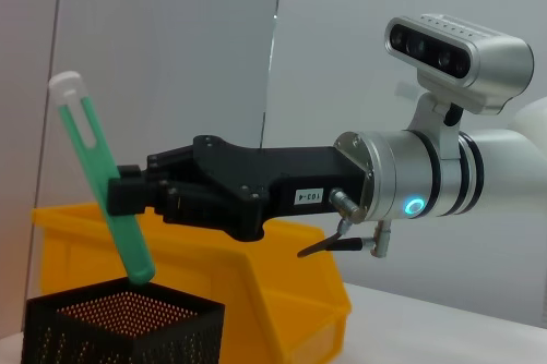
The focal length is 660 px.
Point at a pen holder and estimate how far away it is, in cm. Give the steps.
Location: (146, 335)
Edges: (24, 331), (221, 331)
Size in the image = 221 - 24 = 197 px
Actual size ~ 9.6 cm
Distance from the camera = focal length * actual size / size in the image = 660 * 9.6 / 197 = 32.2 cm
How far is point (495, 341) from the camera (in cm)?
70.8
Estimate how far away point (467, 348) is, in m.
0.679
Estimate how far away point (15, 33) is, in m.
0.540
